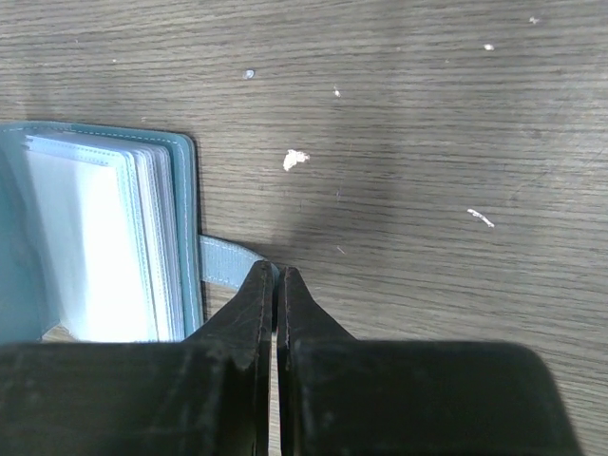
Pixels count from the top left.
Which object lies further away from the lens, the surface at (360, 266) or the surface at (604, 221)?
surface at (360, 266)
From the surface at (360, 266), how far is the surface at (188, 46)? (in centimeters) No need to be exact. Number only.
10
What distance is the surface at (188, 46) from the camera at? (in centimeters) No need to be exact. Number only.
14
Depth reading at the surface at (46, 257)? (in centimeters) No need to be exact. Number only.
17
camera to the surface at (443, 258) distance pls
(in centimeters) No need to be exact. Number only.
14
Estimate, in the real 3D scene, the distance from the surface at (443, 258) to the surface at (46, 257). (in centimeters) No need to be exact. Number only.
16
